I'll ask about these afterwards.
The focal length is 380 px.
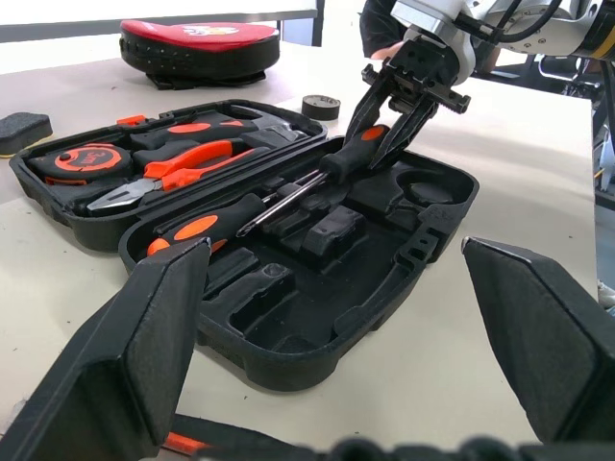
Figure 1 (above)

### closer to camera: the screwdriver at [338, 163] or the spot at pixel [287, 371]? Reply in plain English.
Should be the spot at pixel [287, 371].

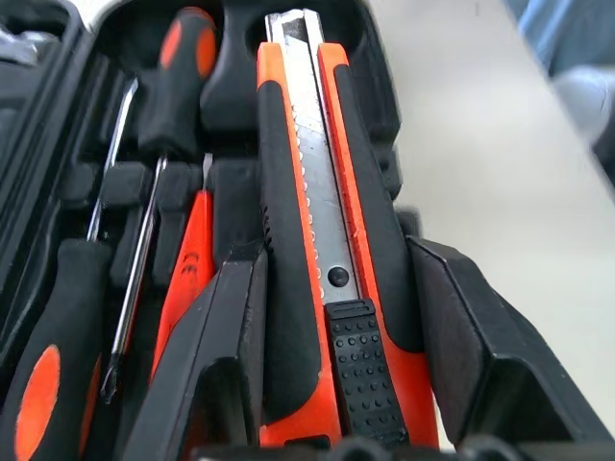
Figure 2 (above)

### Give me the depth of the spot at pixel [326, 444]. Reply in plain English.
Its depth is about 2.8 in.

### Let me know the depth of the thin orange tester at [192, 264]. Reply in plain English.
5.1 in.

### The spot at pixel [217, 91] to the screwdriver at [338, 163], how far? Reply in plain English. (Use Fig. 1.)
13.4 in

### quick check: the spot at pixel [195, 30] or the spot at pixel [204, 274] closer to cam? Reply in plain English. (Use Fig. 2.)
The spot at pixel [204, 274] is the nearer one.

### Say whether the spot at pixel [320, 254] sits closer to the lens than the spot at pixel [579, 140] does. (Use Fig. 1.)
yes

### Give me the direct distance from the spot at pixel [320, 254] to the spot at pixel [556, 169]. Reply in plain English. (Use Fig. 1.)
Around 12.8 in, point to point.

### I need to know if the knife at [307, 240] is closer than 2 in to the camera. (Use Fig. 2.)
no

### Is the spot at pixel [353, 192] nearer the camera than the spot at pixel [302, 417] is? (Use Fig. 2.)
no

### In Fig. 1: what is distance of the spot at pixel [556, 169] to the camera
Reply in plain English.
About 15.7 in.

